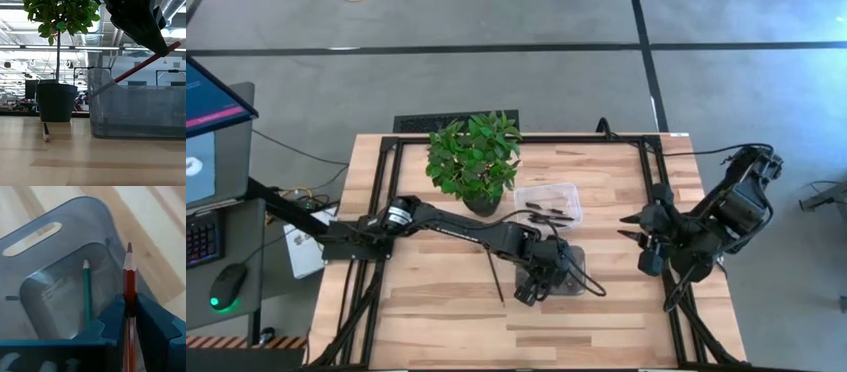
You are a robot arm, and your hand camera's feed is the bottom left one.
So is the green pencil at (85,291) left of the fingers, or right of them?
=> left
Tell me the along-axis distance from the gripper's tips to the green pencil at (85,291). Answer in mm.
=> 103
